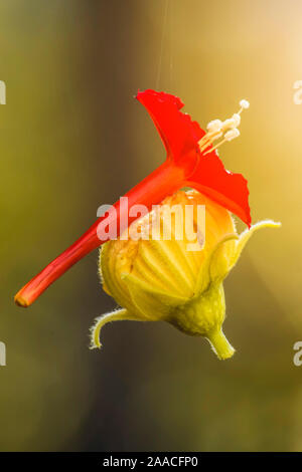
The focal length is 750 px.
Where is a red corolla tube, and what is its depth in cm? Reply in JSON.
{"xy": [162, 182], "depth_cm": 9.7}
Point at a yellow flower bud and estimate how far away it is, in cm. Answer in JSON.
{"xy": [174, 269], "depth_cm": 9.5}
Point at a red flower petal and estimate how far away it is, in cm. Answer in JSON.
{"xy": [190, 153], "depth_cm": 9.6}
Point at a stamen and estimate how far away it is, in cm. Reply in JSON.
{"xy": [221, 130], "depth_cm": 9.9}
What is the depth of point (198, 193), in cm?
9.9
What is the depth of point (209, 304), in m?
0.10
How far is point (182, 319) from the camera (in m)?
0.10
